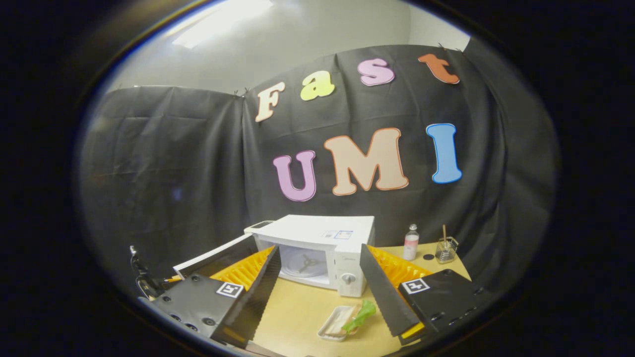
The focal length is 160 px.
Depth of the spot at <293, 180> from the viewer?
Around 88.3 centimetres.

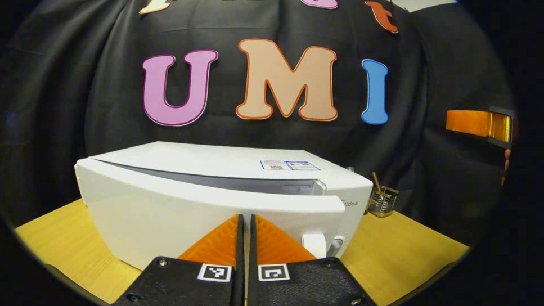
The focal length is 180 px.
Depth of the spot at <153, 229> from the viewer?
Around 13.3 centimetres.

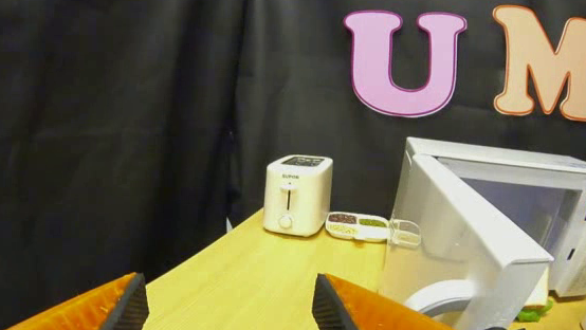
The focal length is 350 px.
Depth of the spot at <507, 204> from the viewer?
Around 42.4 centimetres.

